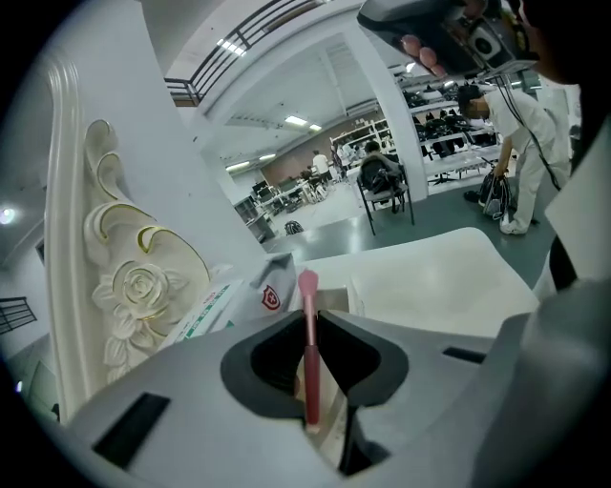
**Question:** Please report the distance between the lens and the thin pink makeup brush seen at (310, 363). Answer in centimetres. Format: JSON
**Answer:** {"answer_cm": 8.6}

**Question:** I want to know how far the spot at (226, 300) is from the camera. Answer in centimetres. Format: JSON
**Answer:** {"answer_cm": 9.9}

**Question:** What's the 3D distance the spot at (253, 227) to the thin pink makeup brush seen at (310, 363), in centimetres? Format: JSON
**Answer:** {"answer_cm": 369.4}

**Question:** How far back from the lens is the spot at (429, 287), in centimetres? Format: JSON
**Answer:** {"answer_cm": 16.0}

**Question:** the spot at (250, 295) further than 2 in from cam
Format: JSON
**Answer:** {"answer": true}

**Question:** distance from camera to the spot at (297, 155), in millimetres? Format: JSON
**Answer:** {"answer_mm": 4392}

